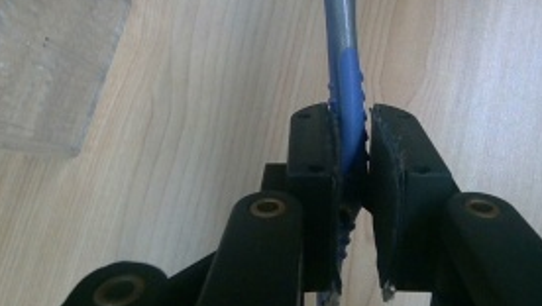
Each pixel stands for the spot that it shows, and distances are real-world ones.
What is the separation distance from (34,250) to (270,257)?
0.221 meters

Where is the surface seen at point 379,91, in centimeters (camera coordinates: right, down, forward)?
(5.7, -3.2, 21.7)

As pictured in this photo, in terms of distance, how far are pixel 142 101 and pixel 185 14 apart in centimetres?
5.4

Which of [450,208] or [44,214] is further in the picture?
[44,214]

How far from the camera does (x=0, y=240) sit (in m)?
0.246

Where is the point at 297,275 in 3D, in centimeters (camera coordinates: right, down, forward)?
(0.4, 1.7, 5.9)

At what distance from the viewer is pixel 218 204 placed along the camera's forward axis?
0.225m

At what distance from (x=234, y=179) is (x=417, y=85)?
10.7cm

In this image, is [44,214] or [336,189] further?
[44,214]

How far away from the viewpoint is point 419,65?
0.214 m

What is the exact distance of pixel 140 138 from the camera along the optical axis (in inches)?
9.38

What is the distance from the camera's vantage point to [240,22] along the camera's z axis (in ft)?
0.774

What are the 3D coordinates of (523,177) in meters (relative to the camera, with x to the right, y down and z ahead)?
(0.124, 0.012, 0.198)

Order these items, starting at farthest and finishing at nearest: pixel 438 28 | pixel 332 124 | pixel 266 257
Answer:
1. pixel 438 28
2. pixel 332 124
3. pixel 266 257

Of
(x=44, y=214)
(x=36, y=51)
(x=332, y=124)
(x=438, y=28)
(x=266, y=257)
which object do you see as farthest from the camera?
(x=44, y=214)

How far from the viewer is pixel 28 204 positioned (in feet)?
0.806

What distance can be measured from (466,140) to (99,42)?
19.8 cm

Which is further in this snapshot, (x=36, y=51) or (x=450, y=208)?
(x=36, y=51)

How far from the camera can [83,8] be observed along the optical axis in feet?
0.699

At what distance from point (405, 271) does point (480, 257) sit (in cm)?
2.4

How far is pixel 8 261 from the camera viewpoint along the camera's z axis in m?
0.244

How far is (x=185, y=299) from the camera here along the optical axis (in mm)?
66

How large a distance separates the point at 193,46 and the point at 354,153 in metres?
0.167
